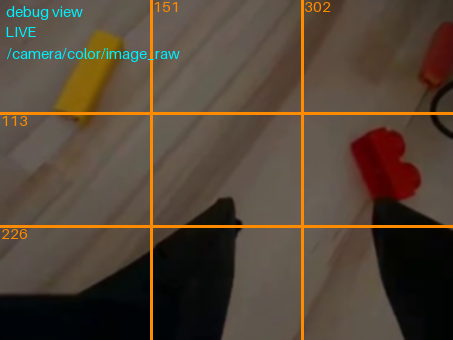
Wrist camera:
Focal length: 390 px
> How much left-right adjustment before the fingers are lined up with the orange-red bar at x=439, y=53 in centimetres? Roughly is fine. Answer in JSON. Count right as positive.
{"right_cm": 16}
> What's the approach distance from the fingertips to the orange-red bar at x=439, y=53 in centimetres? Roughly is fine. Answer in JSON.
{"result_cm": 32}
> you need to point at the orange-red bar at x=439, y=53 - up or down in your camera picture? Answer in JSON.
{"result": "up"}
